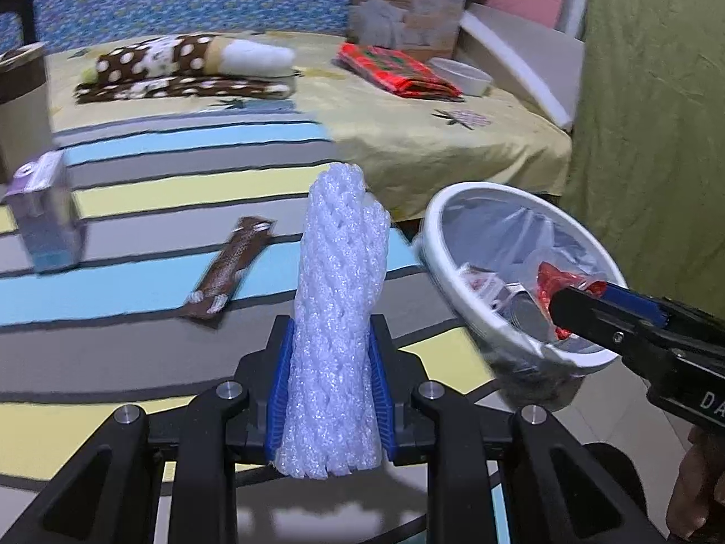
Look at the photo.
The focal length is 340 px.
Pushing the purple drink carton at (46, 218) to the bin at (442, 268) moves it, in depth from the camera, farther
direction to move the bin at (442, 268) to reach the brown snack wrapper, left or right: left
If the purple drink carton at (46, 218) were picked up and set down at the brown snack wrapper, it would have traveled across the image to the right.
